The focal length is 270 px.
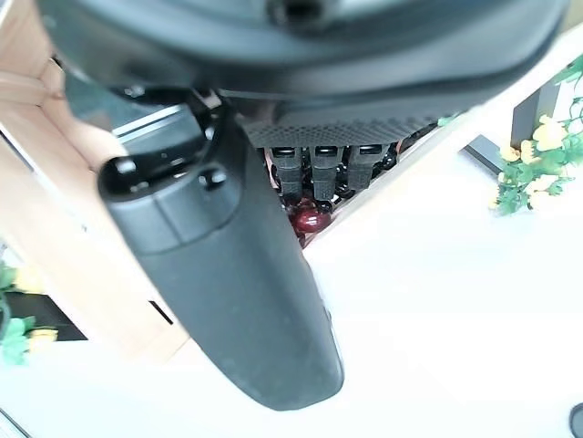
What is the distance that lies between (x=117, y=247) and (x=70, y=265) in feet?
0.135

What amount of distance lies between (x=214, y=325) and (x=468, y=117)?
159 millimetres

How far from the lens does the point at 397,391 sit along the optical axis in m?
0.473

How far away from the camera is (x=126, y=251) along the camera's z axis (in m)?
0.278

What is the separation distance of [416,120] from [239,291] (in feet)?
0.187

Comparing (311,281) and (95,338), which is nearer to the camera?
(311,281)

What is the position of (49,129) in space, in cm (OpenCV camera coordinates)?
(-25.0, -10.2, 28.3)

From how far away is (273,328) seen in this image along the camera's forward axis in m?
0.070

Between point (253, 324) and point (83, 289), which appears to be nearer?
point (253, 324)

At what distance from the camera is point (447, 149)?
14.7cm

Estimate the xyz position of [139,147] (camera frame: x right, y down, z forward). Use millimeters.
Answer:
(-29, -15, 52)

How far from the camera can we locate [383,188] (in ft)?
0.511

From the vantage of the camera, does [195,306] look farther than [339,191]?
No

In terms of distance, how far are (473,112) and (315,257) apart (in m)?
0.113

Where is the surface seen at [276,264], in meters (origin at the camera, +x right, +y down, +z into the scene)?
(-0.003, 0.009, 0.066)

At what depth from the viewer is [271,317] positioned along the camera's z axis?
0.068 meters

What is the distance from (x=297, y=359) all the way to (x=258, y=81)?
70 millimetres

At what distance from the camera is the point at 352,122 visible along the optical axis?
0.220ft

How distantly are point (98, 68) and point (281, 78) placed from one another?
3.1 cm

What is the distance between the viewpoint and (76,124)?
0.289m

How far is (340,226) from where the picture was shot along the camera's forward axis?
160 millimetres

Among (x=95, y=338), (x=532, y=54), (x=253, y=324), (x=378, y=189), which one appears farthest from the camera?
(x=95, y=338)

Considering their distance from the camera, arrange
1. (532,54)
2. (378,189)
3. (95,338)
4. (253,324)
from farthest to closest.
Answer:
(95,338)
(378,189)
(253,324)
(532,54)
